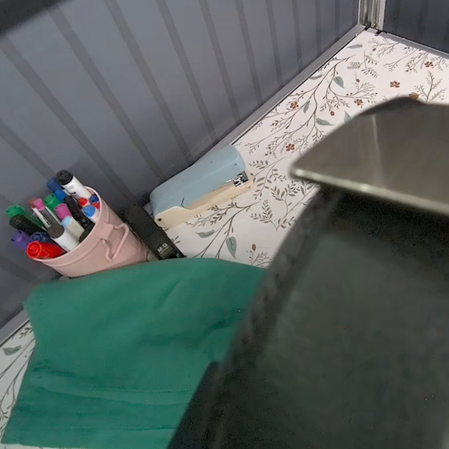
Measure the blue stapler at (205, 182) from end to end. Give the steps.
Real size ≈ 14.1 cm
Edges: (152, 208), (244, 164)
Apparent size = √((244 − 152)² + (208 − 164)²) = 102 px
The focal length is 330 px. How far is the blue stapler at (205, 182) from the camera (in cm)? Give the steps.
Depth = focal length × real size ÷ apparent size = 330 × 14.1 ÷ 102 = 45.6 cm
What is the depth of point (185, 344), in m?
0.38
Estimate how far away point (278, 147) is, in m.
0.54
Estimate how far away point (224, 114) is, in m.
0.58
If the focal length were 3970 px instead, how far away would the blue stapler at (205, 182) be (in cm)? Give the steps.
Depth = focal length × real size ÷ apparent size = 3970 × 14.1 ÷ 102 = 548.8 cm
